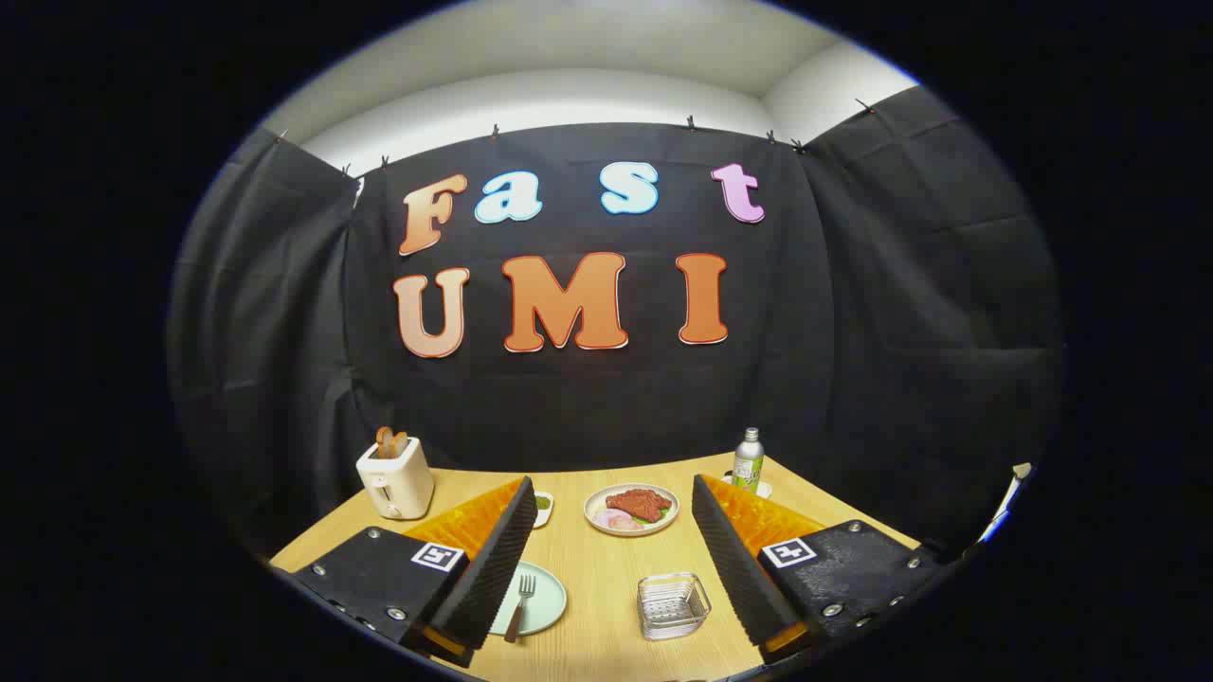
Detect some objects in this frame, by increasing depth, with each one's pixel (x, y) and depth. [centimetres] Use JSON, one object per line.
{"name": "white toaster", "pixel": [402, 487], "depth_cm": 45.1}
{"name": "green and white bottle", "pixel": [749, 455], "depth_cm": 52.3}
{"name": "cooked meat", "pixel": [645, 504], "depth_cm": 55.2}
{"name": "orange letter", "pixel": [425, 204], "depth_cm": 82.0}
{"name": "blue letter", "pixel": [513, 195], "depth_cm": 83.4}
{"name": "orange letter", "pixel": [408, 290], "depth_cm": 83.6}
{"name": "blue letter", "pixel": [632, 189], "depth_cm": 85.3}
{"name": "orange letter", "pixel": [591, 291], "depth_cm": 85.9}
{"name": "pink letter", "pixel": [732, 176], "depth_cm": 86.7}
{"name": "orange letter", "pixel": [703, 325], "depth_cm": 88.8}

